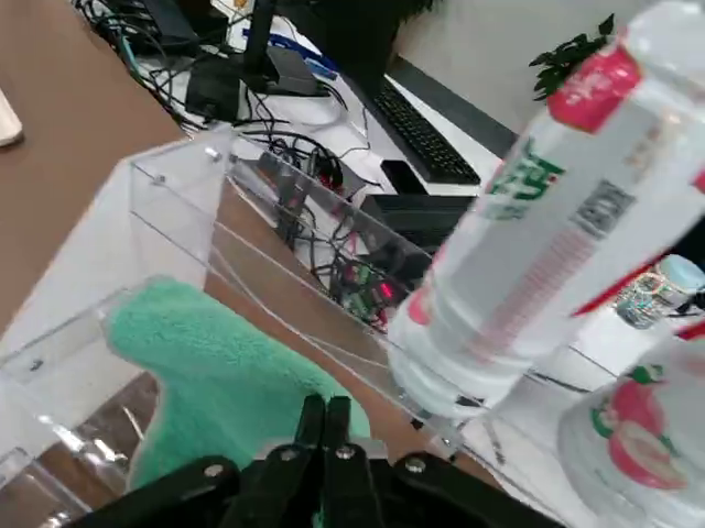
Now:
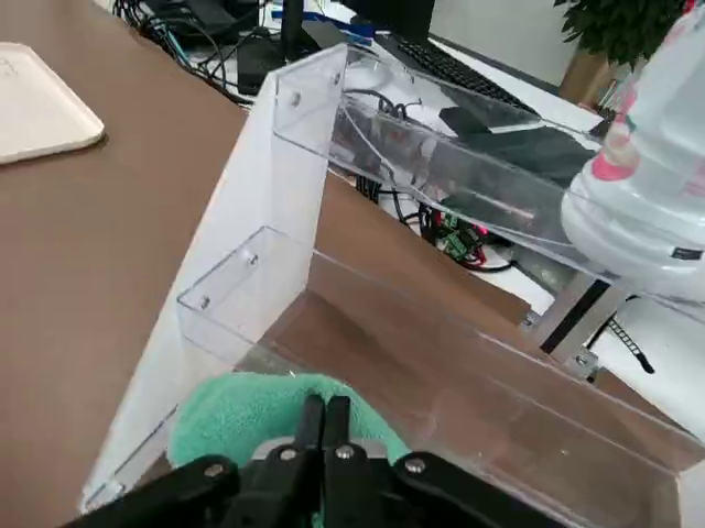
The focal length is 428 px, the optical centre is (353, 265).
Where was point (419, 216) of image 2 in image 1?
[331, 268]
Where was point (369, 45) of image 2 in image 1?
[333, 80]
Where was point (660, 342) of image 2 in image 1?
[530, 424]
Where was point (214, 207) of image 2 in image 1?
[51, 278]
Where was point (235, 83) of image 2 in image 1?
[181, 100]
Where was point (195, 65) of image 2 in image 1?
[146, 73]
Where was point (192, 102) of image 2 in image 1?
[130, 114]
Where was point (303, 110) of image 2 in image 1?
[170, 189]
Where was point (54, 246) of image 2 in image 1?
out of view
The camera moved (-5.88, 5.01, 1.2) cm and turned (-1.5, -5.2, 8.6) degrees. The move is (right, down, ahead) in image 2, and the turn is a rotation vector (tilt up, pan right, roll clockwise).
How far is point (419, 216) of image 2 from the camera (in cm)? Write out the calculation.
In image 1: (331, 268)
Lens distortion: small
With the camera's turn undone = (331, 268) rotated by (1.5, 5.2, -8.6) degrees = (370, 257)
Disparity in x = 370 - 419 = -49 px
Pixels from centre = 370 - 353 = 17 px
Depth = (focal length * move right - pixels from centre * move ahead) / disparity = (428 * (-5.88) - 17 * 1.2) / (-49) = (-2516.64 - 20.4) / (-49) = -2537.04 / (-49) = 51.8 cm
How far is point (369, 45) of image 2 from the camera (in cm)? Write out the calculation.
In image 1: (333, 80)
Lens distortion: small
With the camera's turn undone = (333, 80) rotated by (1.5, 5.2, -8.6) degrees = (343, 69)
Disparity in x = 343 - 369 = -26 px
Pixels from centre = 343 - 353 = -10 px
Depth = (focal length * move right - pixels from centre * move ahead) / disparity = (428 * (-5.88) - (-10) * 1.2) / (-26) = (-2516.64 - (-12)) / (-26) = -2504.64 / (-26) = 96.3 cm
